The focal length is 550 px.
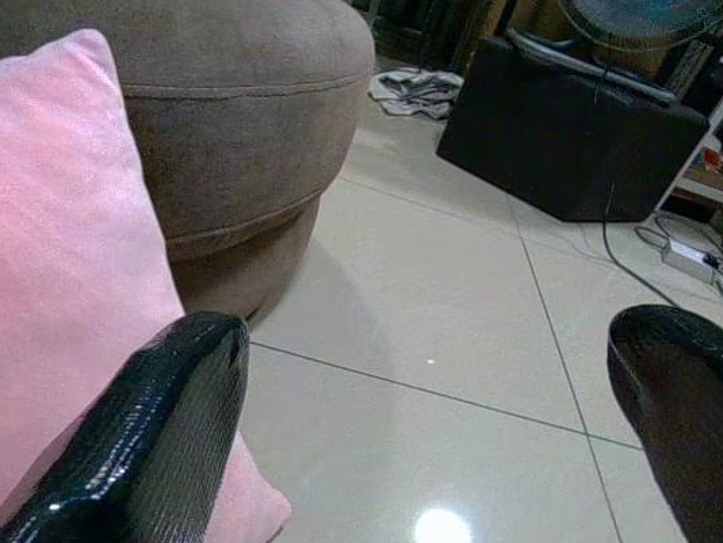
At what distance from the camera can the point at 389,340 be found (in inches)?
31.90

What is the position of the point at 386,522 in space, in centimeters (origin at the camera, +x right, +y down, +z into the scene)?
(2.7, 26.3, 57.0)

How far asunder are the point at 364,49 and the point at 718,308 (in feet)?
3.502

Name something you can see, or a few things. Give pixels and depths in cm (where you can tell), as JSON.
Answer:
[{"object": "black cabinet", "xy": [565, 127]}, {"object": "pillow", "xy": [50, 263], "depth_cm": 26.9}, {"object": "fan", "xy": [646, 0], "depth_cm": 120.5}]

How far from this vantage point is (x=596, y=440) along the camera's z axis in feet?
2.492

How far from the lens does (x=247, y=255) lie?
0.582m

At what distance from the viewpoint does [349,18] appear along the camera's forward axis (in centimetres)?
61.7

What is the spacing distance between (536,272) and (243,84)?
0.818 meters

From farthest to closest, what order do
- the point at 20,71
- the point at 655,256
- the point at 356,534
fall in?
the point at 655,256 → the point at 356,534 → the point at 20,71

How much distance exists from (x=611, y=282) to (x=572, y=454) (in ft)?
1.832

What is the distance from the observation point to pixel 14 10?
31.6cm

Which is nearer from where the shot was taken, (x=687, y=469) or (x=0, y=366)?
(x=687, y=469)

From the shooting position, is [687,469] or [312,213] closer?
[687,469]

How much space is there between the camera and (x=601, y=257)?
1251 millimetres

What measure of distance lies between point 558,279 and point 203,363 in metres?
1.105

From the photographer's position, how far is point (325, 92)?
53.1cm

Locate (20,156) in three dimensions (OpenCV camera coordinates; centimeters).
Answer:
(-16.3, -5.5, 27.3)

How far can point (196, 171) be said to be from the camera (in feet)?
1.433
